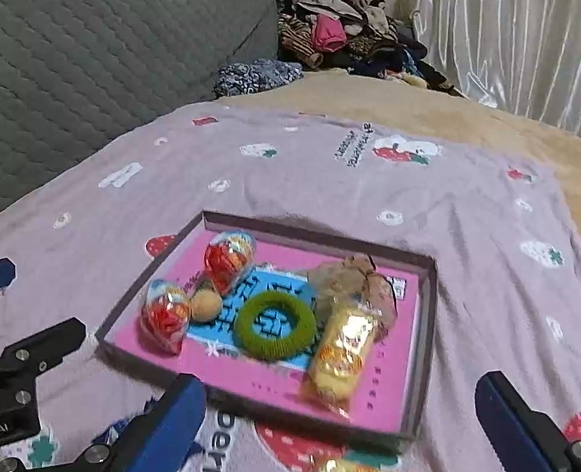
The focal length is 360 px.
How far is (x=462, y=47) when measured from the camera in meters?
1.92

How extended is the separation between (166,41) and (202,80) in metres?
0.22

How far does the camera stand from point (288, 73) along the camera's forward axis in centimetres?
133.6

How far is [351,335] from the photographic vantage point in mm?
288

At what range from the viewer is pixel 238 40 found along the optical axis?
1.28 metres

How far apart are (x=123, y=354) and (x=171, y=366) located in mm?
47

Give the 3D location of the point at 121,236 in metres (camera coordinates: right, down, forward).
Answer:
(-0.241, -0.005, 0.476)

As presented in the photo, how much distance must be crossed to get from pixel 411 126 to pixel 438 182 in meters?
0.38

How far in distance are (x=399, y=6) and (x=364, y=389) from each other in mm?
2584

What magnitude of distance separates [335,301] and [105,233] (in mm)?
357

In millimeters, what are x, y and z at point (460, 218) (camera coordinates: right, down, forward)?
(248, -31, 491)

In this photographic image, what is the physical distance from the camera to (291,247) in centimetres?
45.1

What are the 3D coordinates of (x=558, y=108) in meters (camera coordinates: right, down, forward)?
(1.807, -0.966, 1.902)

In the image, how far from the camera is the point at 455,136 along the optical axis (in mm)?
873

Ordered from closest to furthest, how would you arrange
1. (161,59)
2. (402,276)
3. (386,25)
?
(402,276)
(161,59)
(386,25)

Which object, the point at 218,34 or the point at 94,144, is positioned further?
the point at 218,34

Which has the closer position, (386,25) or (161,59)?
(161,59)

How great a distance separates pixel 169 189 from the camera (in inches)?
22.62

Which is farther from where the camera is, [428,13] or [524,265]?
[428,13]

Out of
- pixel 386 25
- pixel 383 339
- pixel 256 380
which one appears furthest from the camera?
pixel 386 25

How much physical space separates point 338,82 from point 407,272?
45.96 inches

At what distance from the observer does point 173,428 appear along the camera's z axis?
8.6 cm

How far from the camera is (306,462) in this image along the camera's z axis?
238mm
